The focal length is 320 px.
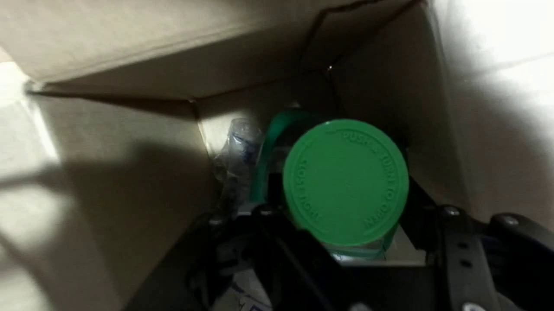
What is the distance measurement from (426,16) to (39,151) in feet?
0.57

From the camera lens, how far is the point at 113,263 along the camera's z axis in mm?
159

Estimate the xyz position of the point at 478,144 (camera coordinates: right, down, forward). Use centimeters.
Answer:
(8.6, -0.5, 13.7)

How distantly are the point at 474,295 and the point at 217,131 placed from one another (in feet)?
1.03

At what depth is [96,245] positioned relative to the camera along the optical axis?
0.15m

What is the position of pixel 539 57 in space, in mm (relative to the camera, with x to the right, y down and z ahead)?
(100, -38, 122)

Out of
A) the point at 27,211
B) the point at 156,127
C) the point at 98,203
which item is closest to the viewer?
the point at 27,211

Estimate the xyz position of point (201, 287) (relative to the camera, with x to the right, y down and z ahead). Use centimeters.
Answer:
(-2.3, 3.8, 9.2)

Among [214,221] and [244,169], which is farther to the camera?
[244,169]

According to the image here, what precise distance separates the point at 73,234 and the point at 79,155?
3.7 centimetres

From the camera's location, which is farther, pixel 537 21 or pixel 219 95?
pixel 219 95

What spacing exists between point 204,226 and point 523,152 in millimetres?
131

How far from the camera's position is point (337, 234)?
0.461 ft

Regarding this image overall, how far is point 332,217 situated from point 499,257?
6.3cm

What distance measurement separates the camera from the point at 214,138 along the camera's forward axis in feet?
1.18

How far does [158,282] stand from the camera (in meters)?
0.09

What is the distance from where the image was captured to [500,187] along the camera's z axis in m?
0.13

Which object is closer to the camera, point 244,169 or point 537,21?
point 537,21

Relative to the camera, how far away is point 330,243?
141 millimetres

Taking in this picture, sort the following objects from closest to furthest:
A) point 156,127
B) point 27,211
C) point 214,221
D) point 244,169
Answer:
point 214,221 → point 27,211 → point 156,127 → point 244,169

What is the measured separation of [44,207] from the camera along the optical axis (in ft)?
0.45

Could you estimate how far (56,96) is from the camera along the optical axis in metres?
0.15

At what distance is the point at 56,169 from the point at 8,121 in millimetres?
26
